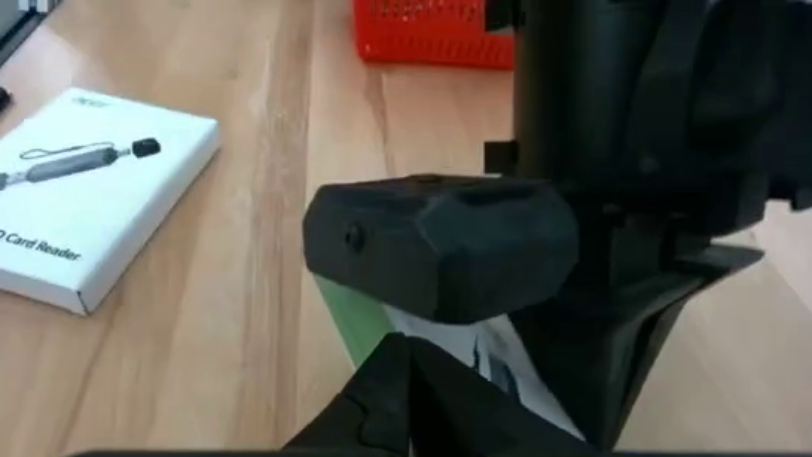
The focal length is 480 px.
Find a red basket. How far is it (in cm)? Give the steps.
Position in the image: (411, 30)
Edge pixels: (356, 34), (485, 34)
Apparent size = 485 − 356 = 129 px
Actual size ≈ 8.9 cm
Distance from the camera = focal length × actual size ÷ apparent size = 480 × 8.9 ÷ 129 = 33.1 cm
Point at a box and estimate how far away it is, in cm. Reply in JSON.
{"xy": [34, 224], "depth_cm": 16.9}
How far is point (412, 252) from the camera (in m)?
0.09
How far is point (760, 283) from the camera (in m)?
0.25
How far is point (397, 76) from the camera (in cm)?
31.9
